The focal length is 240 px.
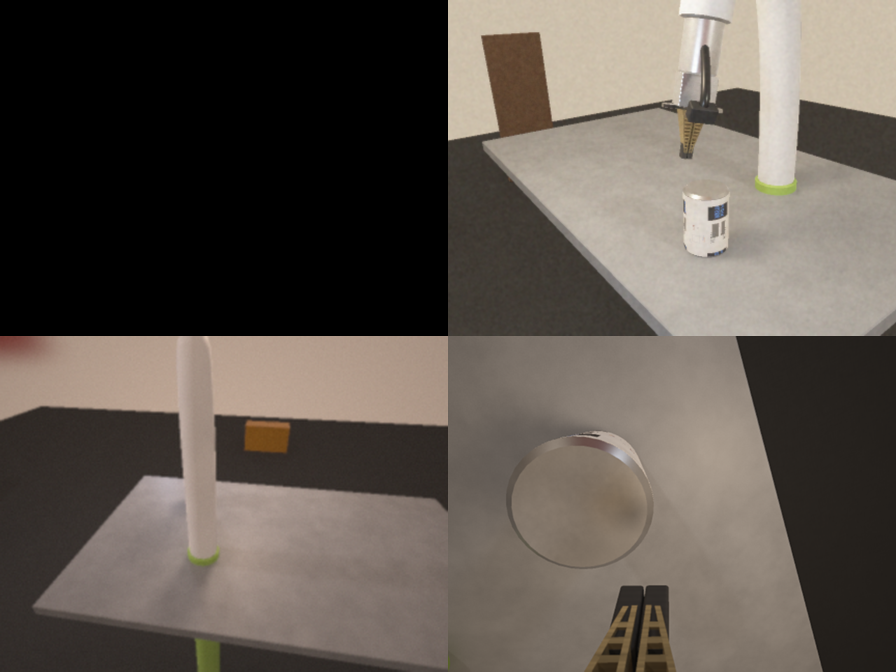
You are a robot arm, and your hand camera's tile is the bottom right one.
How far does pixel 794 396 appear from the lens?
1184mm

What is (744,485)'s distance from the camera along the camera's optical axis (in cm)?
25.8

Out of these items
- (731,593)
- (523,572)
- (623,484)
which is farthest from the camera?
(731,593)

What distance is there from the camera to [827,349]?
44.96 inches

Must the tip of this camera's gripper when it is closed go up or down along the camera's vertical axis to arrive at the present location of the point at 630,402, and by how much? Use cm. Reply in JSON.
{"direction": "up", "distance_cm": 12.7}

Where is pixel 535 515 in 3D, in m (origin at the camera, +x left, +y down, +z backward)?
(0.068, 0.005, -0.119)

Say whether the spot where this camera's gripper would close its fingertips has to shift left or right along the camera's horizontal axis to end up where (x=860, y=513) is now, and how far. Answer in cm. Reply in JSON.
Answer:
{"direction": "right", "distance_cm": 119.3}

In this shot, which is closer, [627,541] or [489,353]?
[627,541]

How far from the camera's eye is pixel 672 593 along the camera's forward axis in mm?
285

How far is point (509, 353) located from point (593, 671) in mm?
229

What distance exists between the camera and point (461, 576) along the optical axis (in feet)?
0.759

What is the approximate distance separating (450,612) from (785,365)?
139.8 centimetres

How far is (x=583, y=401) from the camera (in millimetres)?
204

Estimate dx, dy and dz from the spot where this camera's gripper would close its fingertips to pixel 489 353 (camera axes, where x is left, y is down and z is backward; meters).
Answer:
(0.129, -0.153, -0.090)

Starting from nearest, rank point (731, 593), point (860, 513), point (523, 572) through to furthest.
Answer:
point (523, 572) < point (731, 593) < point (860, 513)

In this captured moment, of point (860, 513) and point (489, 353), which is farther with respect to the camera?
point (860, 513)

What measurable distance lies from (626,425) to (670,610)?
0.219 metres

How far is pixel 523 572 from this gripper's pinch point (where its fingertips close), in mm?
208

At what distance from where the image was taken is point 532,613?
0.847ft

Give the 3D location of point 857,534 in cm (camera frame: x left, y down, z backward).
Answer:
(-121.1, 19.8, -155.1)

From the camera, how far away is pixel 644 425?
219 millimetres

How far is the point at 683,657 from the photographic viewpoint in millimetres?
321

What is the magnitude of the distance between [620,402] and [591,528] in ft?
0.433

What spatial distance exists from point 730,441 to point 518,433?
0.193 m

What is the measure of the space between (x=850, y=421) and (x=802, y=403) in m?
0.324

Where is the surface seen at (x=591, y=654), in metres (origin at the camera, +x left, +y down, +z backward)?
(0.098, 0.184, -0.291)
